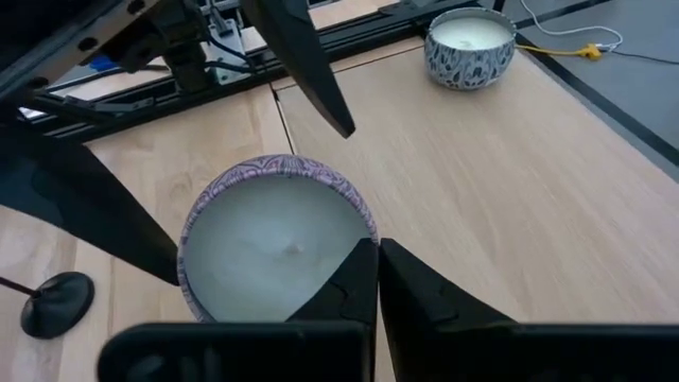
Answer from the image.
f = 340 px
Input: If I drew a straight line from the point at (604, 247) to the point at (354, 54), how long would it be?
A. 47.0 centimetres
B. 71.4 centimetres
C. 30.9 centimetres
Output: A
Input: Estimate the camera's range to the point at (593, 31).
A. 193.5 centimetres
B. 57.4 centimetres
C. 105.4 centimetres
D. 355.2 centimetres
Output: A
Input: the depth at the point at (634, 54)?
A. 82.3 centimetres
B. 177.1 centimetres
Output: B
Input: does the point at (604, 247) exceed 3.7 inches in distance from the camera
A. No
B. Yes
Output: B
